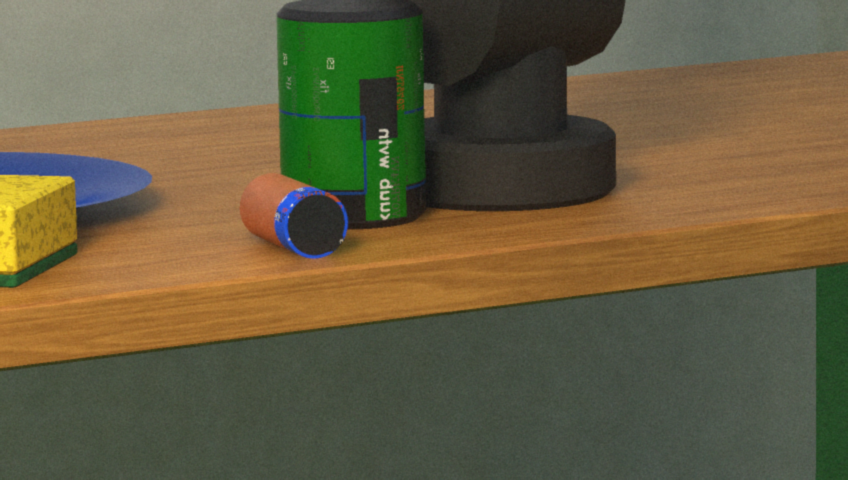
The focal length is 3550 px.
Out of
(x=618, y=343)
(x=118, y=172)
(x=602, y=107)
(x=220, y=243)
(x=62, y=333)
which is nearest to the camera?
(x=62, y=333)

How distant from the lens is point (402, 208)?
1.791 metres

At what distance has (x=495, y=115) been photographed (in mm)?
1844

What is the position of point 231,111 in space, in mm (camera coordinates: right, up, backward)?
(-119, 79, -2198)

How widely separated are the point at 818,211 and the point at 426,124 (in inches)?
8.69

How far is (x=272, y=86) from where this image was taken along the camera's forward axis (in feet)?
7.996

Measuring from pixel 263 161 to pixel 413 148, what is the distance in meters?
0.228

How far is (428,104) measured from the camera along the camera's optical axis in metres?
2.212

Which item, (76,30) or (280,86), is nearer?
(280,86)

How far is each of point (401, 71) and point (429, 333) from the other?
76.1 centimetres

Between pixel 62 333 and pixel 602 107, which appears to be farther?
pixel 602 107

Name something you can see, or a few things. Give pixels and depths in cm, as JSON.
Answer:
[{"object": "battery", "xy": [293, 215], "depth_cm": 170.3}]

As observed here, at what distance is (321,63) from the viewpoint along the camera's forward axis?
1.771 metres

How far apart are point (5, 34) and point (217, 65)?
0.512 ft

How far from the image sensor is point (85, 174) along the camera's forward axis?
1.899 m

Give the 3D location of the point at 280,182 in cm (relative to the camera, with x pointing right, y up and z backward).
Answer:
(-7.0, 2.8, -173.6)

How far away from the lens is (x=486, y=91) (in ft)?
6.047

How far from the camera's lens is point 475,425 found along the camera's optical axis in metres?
2.555
